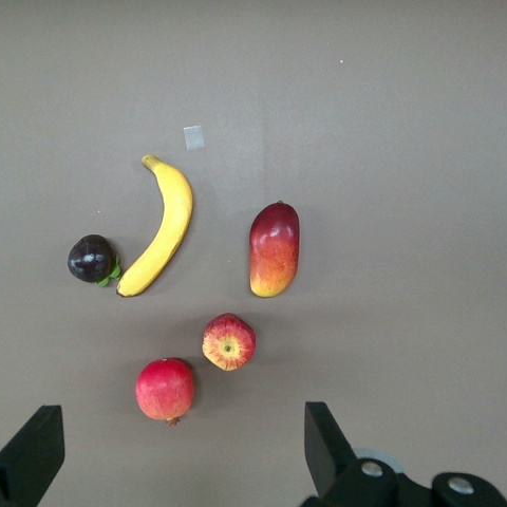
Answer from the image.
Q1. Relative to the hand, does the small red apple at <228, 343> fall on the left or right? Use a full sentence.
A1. With the gripper as reference, the small red apple at <228, 343> sits to the right.

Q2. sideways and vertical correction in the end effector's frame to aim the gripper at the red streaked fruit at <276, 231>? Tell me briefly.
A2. Move 8.7 centimeters right and 6.5 centimeters up.

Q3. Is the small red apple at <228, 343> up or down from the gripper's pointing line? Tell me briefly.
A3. It's down.

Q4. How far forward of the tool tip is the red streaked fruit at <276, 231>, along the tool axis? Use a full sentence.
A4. For the fingertips to be even with the red streaked fruit at <276, 231>, the arm must advance 34.0 centimeters.

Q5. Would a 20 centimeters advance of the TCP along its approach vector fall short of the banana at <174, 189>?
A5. Yes

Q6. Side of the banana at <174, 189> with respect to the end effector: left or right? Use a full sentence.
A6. To line up with the banana at <174, 189>, the gripper must shift left.

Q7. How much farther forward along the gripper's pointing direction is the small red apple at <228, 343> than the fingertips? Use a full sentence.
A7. Measured along the approach axis, the fingertips are short of the small red apple at <228, 343> by 34.1 centimeters.

